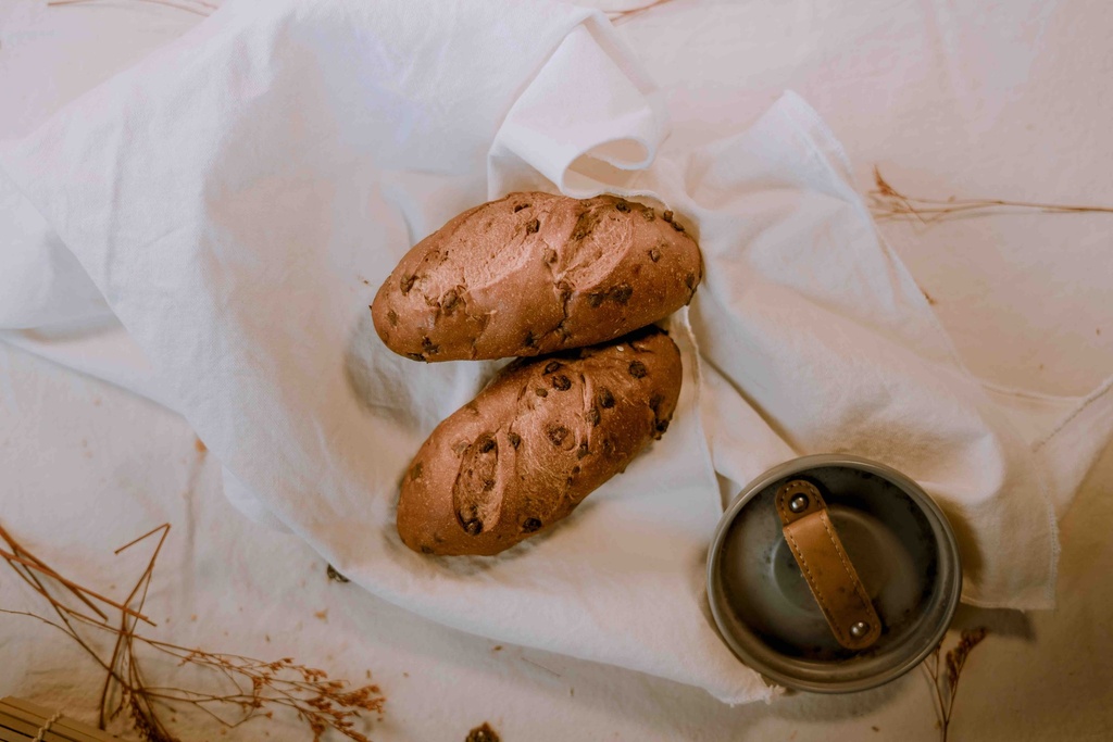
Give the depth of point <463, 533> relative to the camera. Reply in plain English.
Point <463, 533> sits 39.4 cm from the camera.

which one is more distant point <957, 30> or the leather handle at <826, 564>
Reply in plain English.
Between point <957, 30> and the leather handle at <826, 564>, the object deeper in the scene is point <957, 30>.

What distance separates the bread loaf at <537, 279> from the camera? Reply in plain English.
In camera coordinates, the bread loaf at <537, 279> has a depth of 37.2 cm.

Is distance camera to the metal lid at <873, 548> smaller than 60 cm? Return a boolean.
True

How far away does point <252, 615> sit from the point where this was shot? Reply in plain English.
From where the picture was taken, point <252, 615> is about 45.1 cm away.

